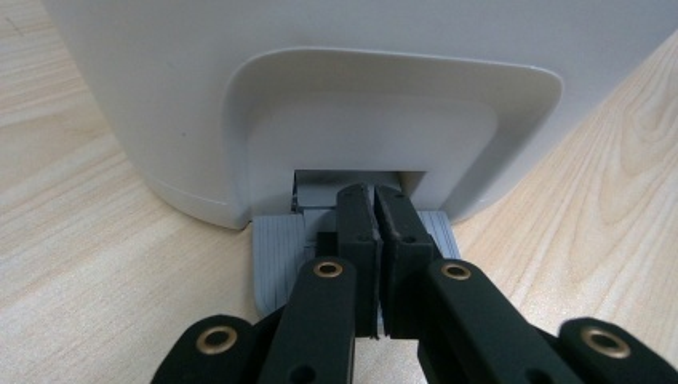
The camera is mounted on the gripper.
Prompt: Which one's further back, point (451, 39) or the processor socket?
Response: no processor socket visible

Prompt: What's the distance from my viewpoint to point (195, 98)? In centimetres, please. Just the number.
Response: 6.9

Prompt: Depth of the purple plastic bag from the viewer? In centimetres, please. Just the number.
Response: purple plastic bag not visible

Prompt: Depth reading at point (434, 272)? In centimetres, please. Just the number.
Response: 6.9

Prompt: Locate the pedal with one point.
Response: (275, 256)

